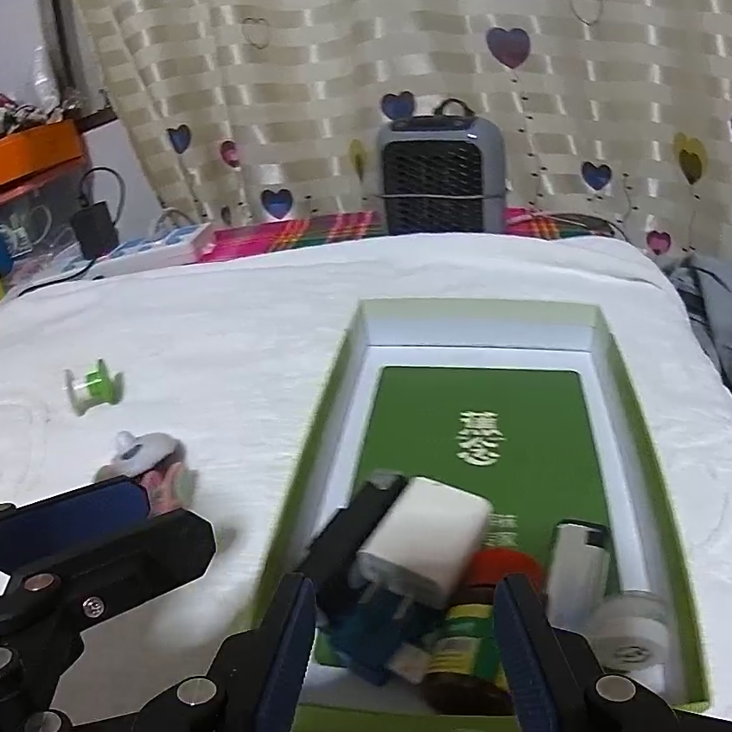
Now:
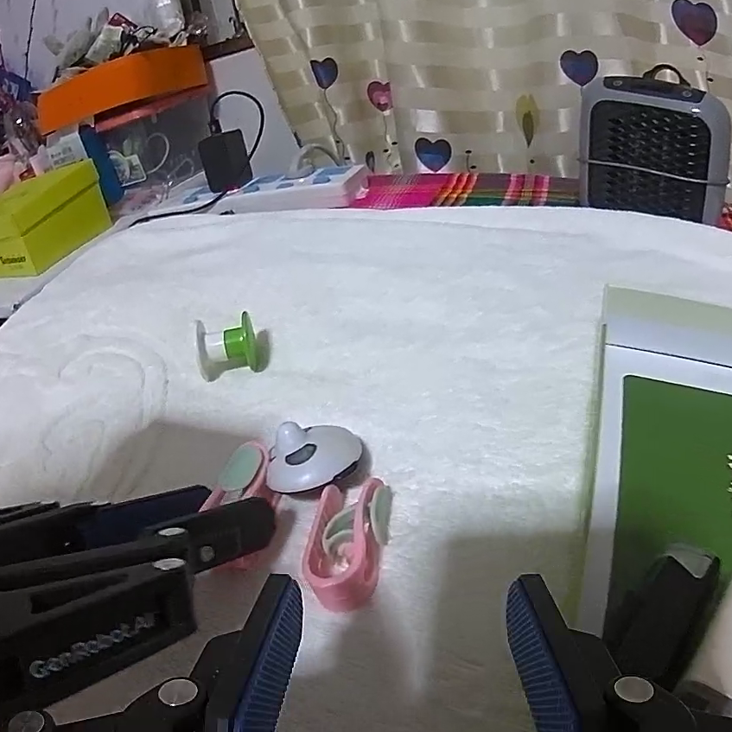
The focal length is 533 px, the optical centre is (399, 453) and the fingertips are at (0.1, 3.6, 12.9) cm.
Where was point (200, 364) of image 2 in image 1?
[70, 403]
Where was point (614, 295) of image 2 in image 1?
[366, 306]
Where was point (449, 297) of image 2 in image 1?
[256, 327]
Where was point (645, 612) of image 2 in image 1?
[343, 517]
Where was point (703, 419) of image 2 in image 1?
[449, 390]
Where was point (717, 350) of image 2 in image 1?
[468, 334]
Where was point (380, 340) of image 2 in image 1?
[202, 367]
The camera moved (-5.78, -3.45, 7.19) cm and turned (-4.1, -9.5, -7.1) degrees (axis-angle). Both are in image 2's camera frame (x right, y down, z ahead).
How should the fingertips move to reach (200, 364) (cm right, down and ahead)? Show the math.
In image 1: (70, 403)
Lens distortion: too large to triangulate
Depth by eye ≈ 26.7 cm
Right of the camera ≈ -10.6 cm
Down from the camera ≈ -4.8 cm
From the fingertips = (right, down, depth) - fingertips = (-10.6, -4.8, 26.7) - (0.1, 3.6, 12.9) = (-10.7, -8.4, 13.8) cm
Would the fingertips close on that exact spot? no
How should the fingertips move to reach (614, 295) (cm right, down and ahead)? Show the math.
In image 1: (366, 306)
Lens distortion: too large to triangulate
Depth by eye ≈ 23.0 cm
Right of the camera ≈ 10.2 cm
Down from the camera ≈ -7.5 cm
From the fingertips = (right, down, depth) - fingertips = (10.2, -7.5, 23.0) - (0.1, 3.6, 12.9) = (10.1, -11.1, 10.1) cm
Would the fingertips close on that exact spot? no
